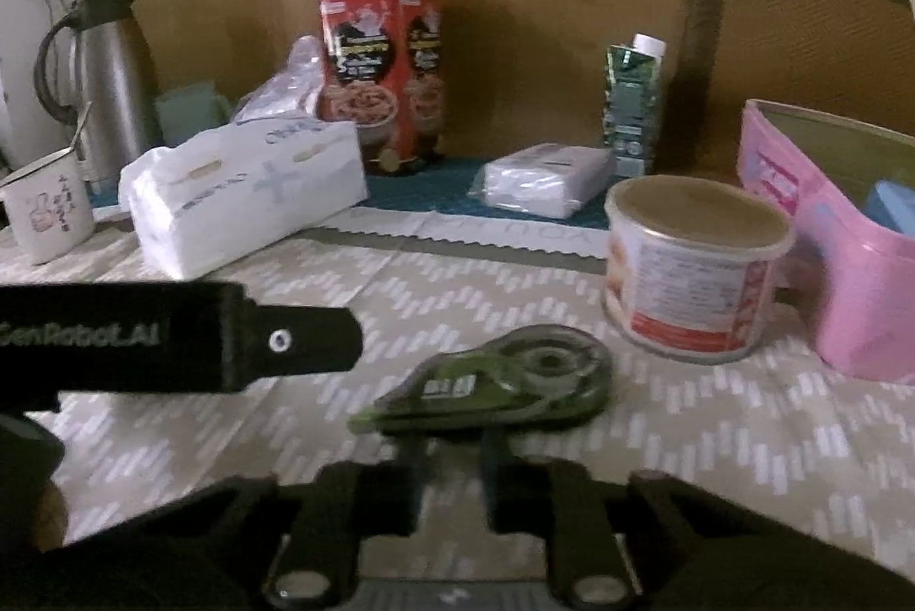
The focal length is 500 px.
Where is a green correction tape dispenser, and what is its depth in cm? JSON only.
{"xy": [498, 379], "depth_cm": 16.3}
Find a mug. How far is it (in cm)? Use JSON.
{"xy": [47, 210], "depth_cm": 32.0}
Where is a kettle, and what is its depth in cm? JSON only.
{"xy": [105, 81], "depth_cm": 43.6}
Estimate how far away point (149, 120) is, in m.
0.49
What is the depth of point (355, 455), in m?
0.16
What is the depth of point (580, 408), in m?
0.16
